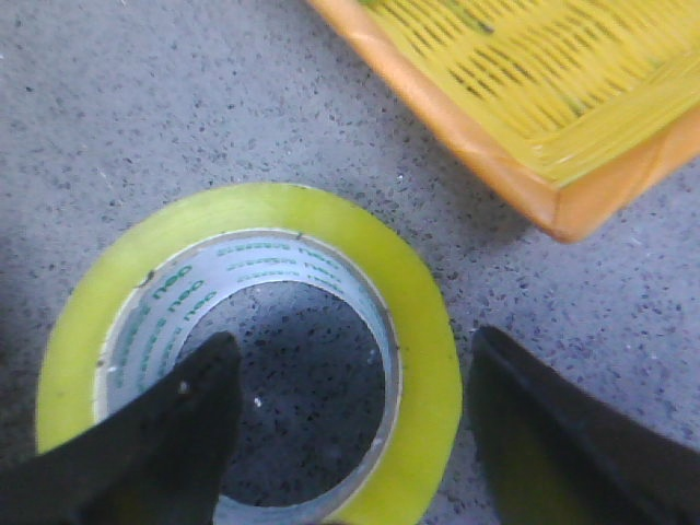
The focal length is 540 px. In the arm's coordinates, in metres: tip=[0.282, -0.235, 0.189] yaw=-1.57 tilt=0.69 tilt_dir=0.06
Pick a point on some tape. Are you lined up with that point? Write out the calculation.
Tape: pixel (222, 241)
Going straight down, the gripper lands at: (352, 407)
Gap right in the picture ≈ -0.039 m
Gap up in the picture ≈ 0.045 m
Picture right, in the arm's axes = (cos(yaw), sin(yaw)) = (cos(-1.57), sin(-1.57)) = (0.001, -1.000)
Picture up, in the arm's axes = (-sin(yaw), cos(yaw)) = (1.000, 0.001)
Move = gap right × picture right + gap up × picture up = -0.039 × (0.001, -1.000) + 0.045 × (1.000, 0.001) = (0.045, 0.039) m
Target = tip + move = (0.282, -0.235) + (0.045, 0.039) = (0.327, -0.196) m
Distance to move = √(0.045² + 0.039²) = 0.060 m
Lined up (within 0.02 m)? 0.060 ≥ 0.02, so no
